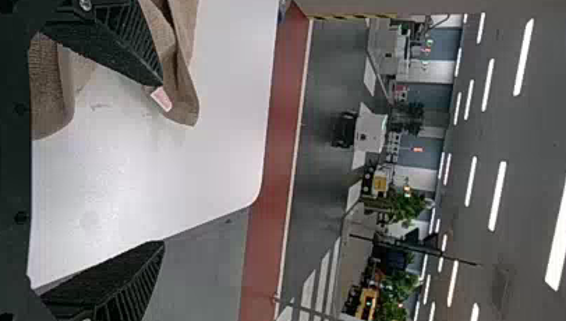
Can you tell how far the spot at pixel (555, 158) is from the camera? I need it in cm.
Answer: 359.0 centimetres
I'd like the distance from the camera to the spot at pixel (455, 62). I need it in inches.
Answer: 473.4 inches
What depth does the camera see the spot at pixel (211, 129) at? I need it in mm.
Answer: 390 millimetres
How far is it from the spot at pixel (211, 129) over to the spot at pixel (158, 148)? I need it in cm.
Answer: 9.0 centimetres
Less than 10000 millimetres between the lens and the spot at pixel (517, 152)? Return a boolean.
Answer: true
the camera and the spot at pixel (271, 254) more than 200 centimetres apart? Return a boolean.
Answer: true
